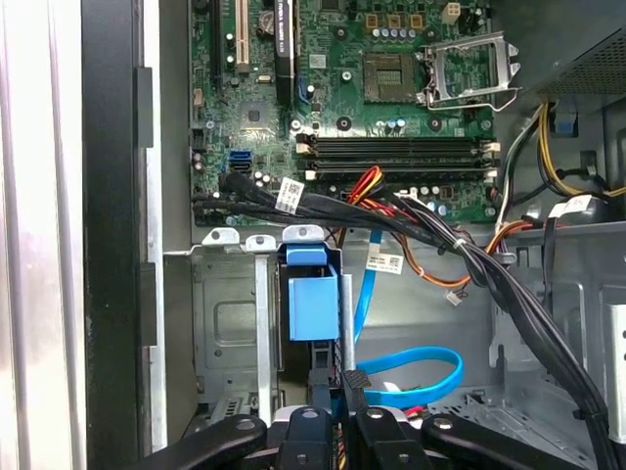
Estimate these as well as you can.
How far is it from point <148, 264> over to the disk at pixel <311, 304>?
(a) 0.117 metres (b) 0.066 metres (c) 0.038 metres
(b) 0.066 metres
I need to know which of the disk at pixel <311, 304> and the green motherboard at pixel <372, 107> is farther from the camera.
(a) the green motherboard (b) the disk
(a) the green motherboard
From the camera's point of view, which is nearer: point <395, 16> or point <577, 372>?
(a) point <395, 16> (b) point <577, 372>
(b) point <577, 372>
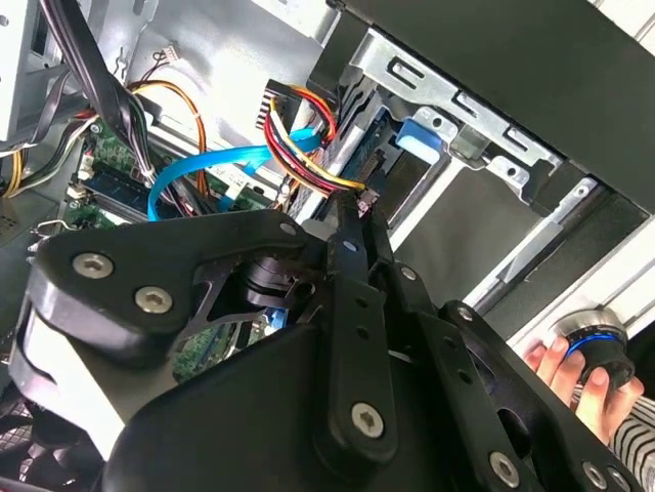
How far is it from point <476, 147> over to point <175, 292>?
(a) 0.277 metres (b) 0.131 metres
(b) 0.131 metres
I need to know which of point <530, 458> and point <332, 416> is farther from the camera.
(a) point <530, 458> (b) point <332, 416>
(a) point <530, 458>
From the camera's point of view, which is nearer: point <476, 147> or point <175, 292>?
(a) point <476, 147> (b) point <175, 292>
(b) point <175, 292>
